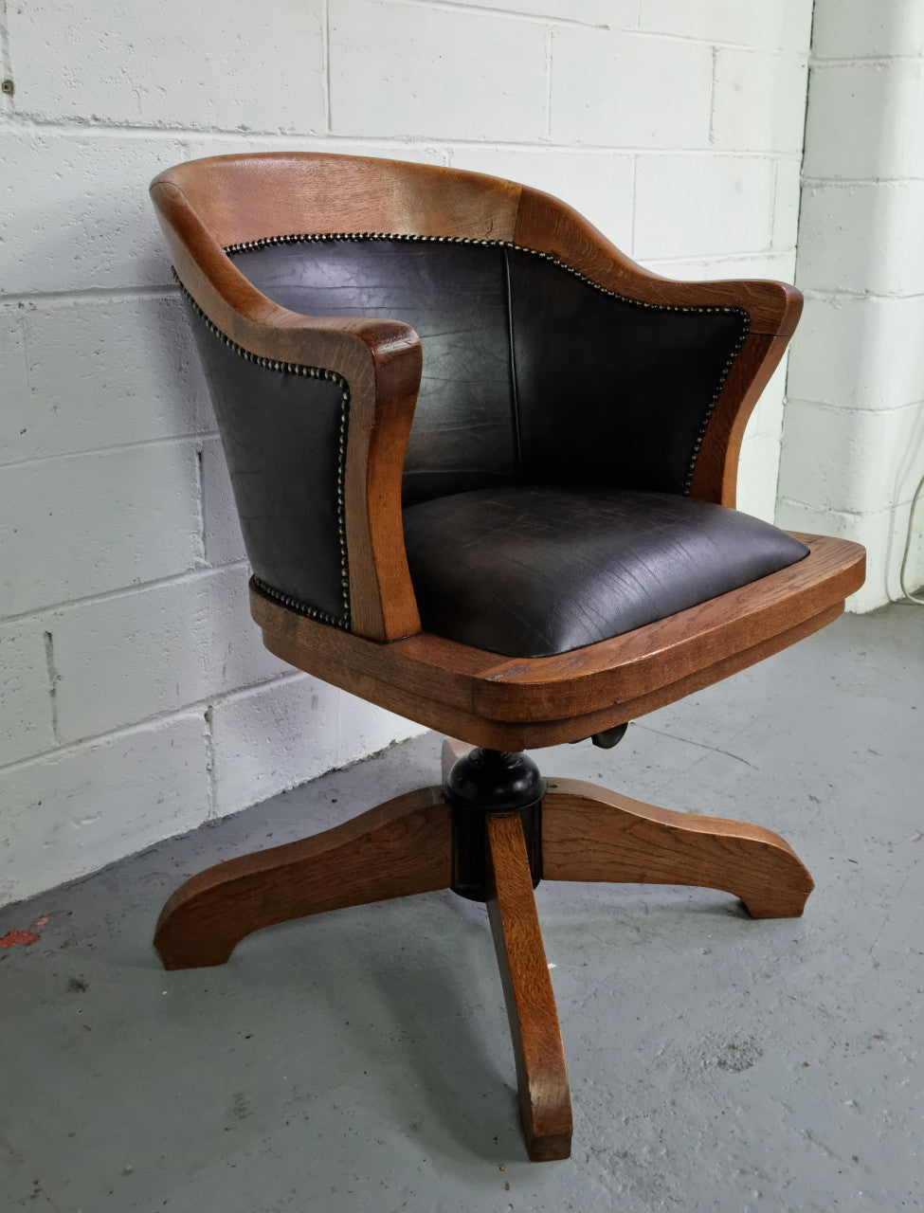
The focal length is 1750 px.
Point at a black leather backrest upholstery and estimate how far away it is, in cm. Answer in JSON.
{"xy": [477, 392], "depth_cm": 185.2}
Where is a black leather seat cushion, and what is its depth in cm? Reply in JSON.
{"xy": [575, 563], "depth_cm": 153.4}
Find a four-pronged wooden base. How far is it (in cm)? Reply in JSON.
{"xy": [425, 865], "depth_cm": 176.5}
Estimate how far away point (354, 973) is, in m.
1.742
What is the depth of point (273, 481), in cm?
158.3
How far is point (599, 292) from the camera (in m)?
1.822
